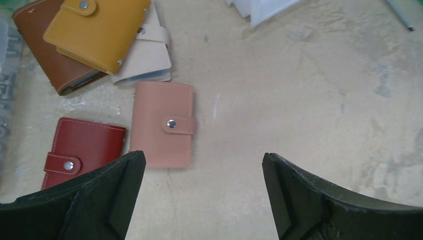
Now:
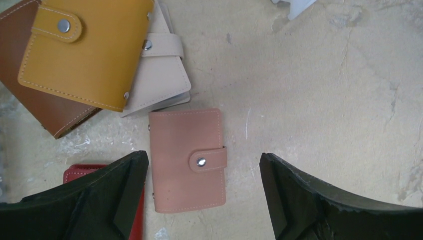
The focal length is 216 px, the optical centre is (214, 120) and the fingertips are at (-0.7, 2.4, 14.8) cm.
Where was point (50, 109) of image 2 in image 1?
[59, 67]
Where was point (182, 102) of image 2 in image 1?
[164, 80]
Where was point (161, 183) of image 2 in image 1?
[136, 139]
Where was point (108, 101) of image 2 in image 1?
[105, 61]
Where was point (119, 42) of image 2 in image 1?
[120, 22]
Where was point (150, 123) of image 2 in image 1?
[135, 91]
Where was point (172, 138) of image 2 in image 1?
[151, 102]
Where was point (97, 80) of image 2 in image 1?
[99, 45]
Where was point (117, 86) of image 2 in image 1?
[114, 53]
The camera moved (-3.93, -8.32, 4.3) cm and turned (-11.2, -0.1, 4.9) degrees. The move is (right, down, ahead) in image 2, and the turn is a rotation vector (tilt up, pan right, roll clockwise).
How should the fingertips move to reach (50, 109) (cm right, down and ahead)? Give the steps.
In image 1: (59, 67)
Lens distortion: small
With the camera's turn undone = (59, 67) rotated by (11.2, 0.1, -4.9) degrees = (44, 34)
Disparity in y = 34 - 109 = -75 px
Pixels from centre = 34 - 120 = -86 px
Depth = (focal length · move down - pixels from centre · move ahead) / disparity = (216 · (-8.32) - (-86) · 4.3) / (-75) = (-1797.12 - (-369.8)) / (-75) = -1427.32 / (-75) = 19.0 cm
Right of the camera ≈ -14.6 cm
Down from the camera ≈ -1.0 cm
From the fingertips = (right, down, depth) - fingertips = (-14.6, -1.0, 19.0) - (-0.7, 2.4, 14.8) = (-13.9, -3.4, 4.2) cm
Would the fingertips close on that exact spot? no
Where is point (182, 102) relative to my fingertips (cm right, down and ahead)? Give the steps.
In image 1: (164, 80)
Lens distortion: small
With the camera's turn undone = (164, 80) rotated by (11.2, 0.1, -4.9) degrees = (156, 39)
Disparity in y = 39 - 102 = -63 px
Pixels from centre = 39 - 120 = -81 px
Depth = (focal length · move down - pixels from centre · move ahead) / disparity = (216 · (-8.32) - (-81) · 4.3) / (-63) = (-1797.12 - (-348.3)) / (-63) = -1448.82 / (-63) = 23.0 cm
Right of the camera = (x - centre x) · depth / focal length = (182 - 214) · 23.0 / 216 = -3.4 cm
Down from the camera = (y - centre y) · depth / focal length = (102 - 120) · 23.0 / 216 = -1.9 cm
From the fingertips = (right, down, depth) - fingertips = (-3.4, -1.9, 23.0) - (-0.7, 2.4, 14.8) = (-2.7, -4.3, 8.2) cm
Would the fingertips close on that exact spot? no
